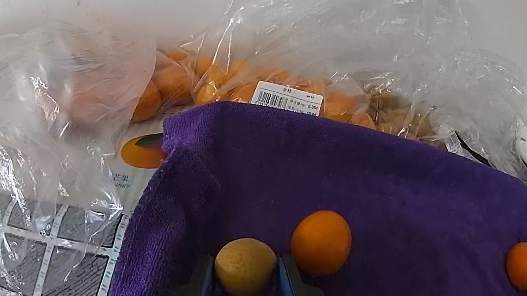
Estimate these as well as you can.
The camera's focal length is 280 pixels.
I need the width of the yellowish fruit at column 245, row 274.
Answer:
The physical width of the yellowish fruit at column 245, row 274 comes out to 2.6 cm.
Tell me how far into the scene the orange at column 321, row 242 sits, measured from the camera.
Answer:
The estimated depth of the orange at column 321, row 242 from the camera is 13.3 cm.
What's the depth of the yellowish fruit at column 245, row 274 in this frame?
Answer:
The camera sees the yellowish fruit at column 245, row 274 at a depth of 10.8 cm.
